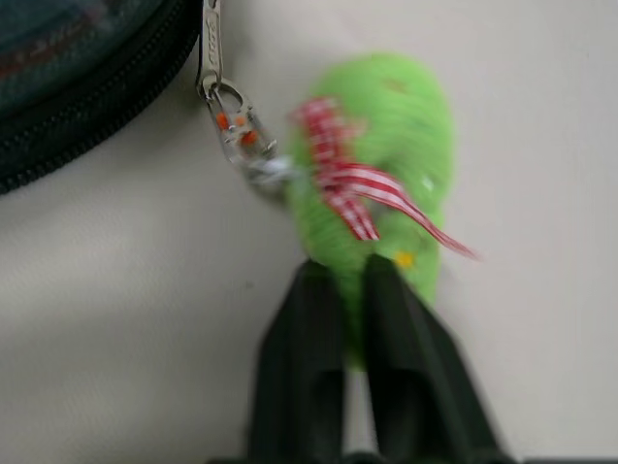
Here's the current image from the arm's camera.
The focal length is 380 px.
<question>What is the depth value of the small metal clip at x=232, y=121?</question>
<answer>10.9 cm</answer>
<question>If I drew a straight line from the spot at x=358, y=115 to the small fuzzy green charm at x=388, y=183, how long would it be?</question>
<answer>1.9 cm</answer>
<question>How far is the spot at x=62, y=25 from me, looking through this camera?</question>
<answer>7.4 cm</answer>
